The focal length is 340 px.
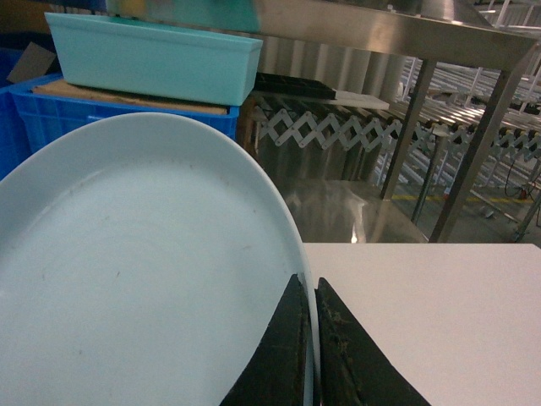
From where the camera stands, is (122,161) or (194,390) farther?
(122,161)

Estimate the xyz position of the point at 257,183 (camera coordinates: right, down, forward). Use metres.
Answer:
(-0.006, -0.009, 0.115)

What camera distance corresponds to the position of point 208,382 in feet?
0.35

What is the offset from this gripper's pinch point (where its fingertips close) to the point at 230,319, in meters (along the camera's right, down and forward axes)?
(-0.024, 0.014, 0.013)

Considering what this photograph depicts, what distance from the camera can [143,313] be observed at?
0.12 m

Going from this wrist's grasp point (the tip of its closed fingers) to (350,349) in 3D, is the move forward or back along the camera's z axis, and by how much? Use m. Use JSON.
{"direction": "back", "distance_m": 0.030}

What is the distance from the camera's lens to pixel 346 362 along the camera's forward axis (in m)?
0.07

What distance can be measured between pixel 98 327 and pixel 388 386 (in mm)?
111

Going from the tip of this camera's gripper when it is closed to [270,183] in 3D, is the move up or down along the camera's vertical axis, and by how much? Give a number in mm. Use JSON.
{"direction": "up", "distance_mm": 31}

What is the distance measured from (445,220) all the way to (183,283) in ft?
3.75

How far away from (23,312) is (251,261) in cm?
10.0

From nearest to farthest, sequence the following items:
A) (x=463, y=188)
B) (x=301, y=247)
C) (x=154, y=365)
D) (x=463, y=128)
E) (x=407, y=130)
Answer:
(x=301, y=247), (x=154, y=365), (x=463, y=188), (x=407, y=130), (x=463, y=128)

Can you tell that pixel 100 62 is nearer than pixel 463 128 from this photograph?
Yes

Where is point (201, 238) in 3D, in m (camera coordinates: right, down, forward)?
(-0.028, 0.011, 0.129)

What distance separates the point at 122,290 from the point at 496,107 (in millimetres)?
1099

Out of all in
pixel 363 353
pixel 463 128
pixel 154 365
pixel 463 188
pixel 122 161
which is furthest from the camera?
pixel 463 128

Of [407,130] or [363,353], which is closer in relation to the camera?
[363,353]

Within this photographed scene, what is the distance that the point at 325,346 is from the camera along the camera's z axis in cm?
8.0

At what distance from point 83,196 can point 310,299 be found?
11.7 cm

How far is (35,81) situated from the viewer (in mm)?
548

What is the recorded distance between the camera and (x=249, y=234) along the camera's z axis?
120mm

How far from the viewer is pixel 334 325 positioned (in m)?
0.08

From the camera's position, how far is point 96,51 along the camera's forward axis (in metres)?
0.53

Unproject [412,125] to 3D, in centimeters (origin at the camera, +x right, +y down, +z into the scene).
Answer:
(54.7, -33.9, 134.6)

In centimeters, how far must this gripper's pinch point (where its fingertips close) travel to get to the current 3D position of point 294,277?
1.0

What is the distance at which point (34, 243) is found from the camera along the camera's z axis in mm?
149

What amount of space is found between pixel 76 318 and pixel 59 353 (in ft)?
0.04
